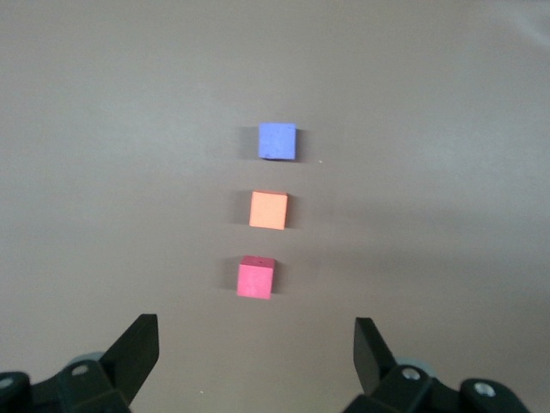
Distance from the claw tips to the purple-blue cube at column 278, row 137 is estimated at 44.3 cm.
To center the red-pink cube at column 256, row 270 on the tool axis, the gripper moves 2.8 cm to the left and 8.4 cm down.
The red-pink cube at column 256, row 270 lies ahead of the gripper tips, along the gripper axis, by 42.9 cm.
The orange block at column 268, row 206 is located 41.5 cm from the end effector's fingertips.
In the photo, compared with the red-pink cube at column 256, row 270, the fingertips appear lower.
